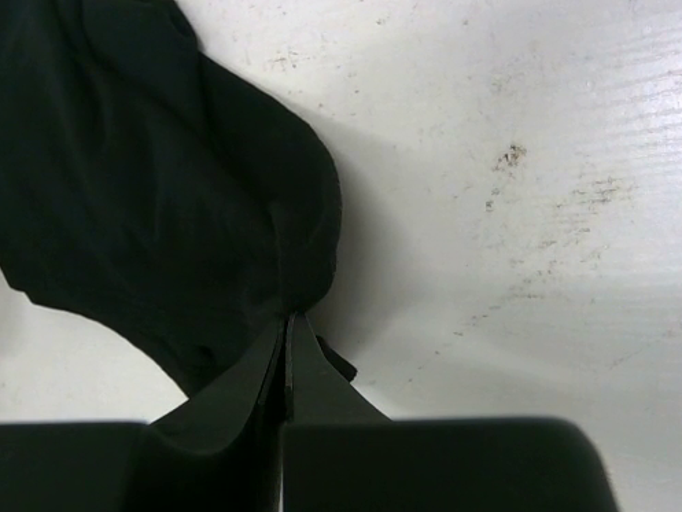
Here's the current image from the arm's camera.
Let me know whether pixel column 640, row 88 is farther from the camera than 30 centimetres.
A) No
B) Yes
A) No

In three-dimensional space, how far apart are pixel column 557, row 207 and pixel column 486, row 238?
A) 8.0 centimetres
B) 1.5 centimetres
C) 2.6 centimetres
D) 4.6 centimetres
C) 2.6 centimetres

Between pixel column 412, row 309 and pixel column 677, row 470, which is further from where the shot was taken?
A) pixel column 412, row 309
B) pixel column 677, row 470
A) pixel column 412, row 309

How far is pixel column 412, row 309 away from pixel column 640, row 88?
A) 5.5 centimetres
B) 10.7 centimetres
B) 10.7 centimetres

What depth would a depth sensor at the camera report for pixel column 198, row 217?
A) 25.9 centimetres
B) 16.0 centimetres
A) 25.9 centimetres

i need the depth for pixel column 486, row 238
A) 13.0 centimetres
B) 19.8 centimetres
B) 19.8 centimetres

Estimate the distance between the camera and pixel column 557, row 207.
A) 18.4 centimetres
B) 11.6 centimetres
A) 18.4 centimetres

distance from camera to pixel column 113, row 251?
A) 14.2 centimetres
B) 29.9 centimetres
C) 62.9 centimetres
B) 29.9 centimetres

